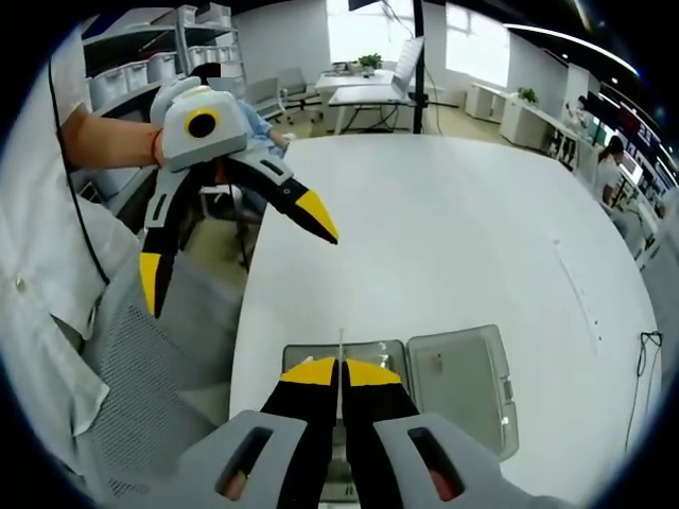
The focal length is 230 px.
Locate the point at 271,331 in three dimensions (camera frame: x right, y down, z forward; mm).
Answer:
(-85, 88, 257)

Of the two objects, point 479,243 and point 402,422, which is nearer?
point 402,422

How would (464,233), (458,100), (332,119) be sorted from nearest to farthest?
(464,233), (332,119), (458,100)

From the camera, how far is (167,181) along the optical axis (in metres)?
0.143

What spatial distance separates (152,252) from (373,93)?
0.809 m

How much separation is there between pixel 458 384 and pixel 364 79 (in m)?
2.622

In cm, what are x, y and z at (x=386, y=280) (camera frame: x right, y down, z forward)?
(6.1, 2.7, 29.1)

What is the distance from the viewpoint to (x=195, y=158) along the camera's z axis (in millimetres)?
149

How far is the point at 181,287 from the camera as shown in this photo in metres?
0.216

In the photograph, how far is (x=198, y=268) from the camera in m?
0.241

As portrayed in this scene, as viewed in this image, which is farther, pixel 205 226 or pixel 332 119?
pixel 332 119

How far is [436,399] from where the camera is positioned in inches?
6.74

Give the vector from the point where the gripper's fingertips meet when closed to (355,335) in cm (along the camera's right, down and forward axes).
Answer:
(1.4, 2.6, 12.2)

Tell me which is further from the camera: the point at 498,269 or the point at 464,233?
the point at 464,233

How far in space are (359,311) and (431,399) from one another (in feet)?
0.442

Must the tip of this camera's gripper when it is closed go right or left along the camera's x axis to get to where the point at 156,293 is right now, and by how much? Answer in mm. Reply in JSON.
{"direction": "left", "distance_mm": 135}

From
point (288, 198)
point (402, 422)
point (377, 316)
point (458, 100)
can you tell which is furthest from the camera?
point (458, 100)

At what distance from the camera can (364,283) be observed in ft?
0.953

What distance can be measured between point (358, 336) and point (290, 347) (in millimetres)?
83

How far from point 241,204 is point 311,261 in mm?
732

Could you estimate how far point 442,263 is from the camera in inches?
11.80

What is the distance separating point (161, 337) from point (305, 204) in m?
0.216

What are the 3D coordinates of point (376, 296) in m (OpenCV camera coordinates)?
(0.045, 0.046, 0.277)

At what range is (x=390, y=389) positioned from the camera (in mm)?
75

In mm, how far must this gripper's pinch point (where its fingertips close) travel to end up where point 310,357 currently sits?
87

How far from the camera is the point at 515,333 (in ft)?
0.718

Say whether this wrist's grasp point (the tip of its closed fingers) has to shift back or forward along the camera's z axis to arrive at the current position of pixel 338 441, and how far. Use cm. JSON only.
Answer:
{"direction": "forward", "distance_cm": 4.6}
